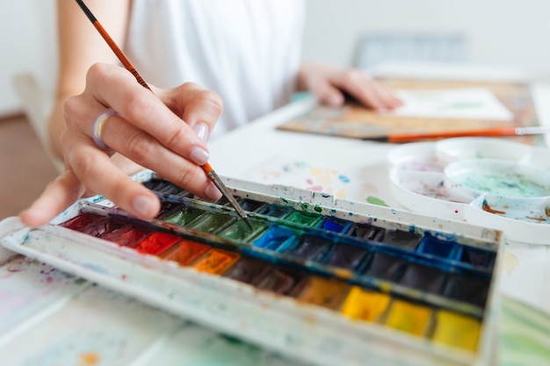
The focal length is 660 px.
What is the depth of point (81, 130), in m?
0.326
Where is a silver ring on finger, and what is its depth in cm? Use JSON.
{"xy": [99, 127], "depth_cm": 32.1}
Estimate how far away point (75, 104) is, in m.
0.330
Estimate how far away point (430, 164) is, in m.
0.430
